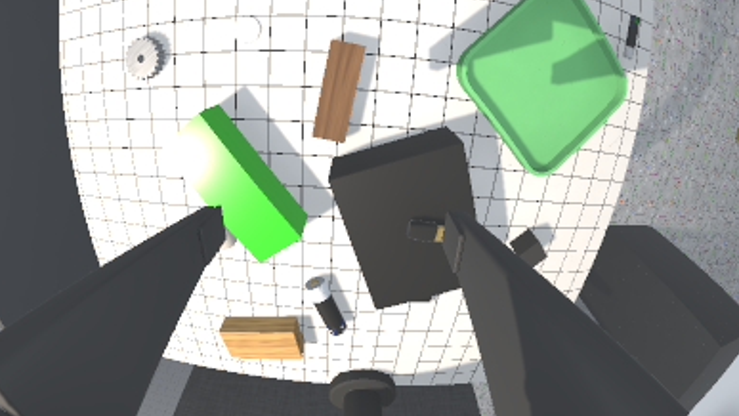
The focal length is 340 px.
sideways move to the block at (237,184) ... Left 8 cm.
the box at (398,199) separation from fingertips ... 12 cm.
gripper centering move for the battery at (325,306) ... Left 2 cm / down 17 cm.
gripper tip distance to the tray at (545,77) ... 24 cm.
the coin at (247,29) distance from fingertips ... 19 cm.
